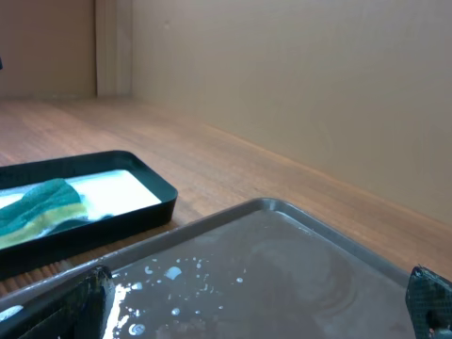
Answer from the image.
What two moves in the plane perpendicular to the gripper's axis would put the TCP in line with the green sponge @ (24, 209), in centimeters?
27.8 cm to the left, 11.9 cm down
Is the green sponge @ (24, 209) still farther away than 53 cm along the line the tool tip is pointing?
No
